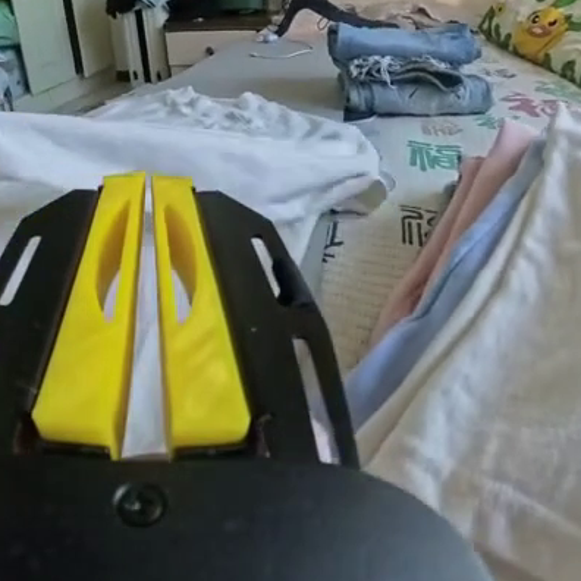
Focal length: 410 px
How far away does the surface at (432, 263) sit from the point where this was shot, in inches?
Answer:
~16.9 in
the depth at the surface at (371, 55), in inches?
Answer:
~30.3 in
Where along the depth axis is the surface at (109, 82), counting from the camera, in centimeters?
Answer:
~298.4 cm
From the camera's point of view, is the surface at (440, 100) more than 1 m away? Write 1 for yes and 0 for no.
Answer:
0
